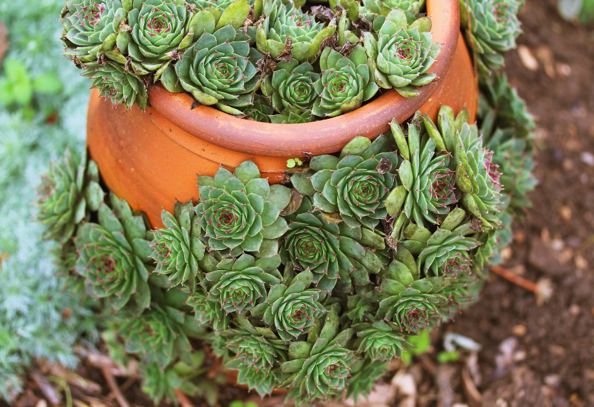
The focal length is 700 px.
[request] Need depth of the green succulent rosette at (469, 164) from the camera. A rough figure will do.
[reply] ~17 in
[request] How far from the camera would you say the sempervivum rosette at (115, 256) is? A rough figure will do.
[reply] ~18 in
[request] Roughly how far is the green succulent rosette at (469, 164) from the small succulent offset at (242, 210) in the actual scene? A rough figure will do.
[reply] ~6 in
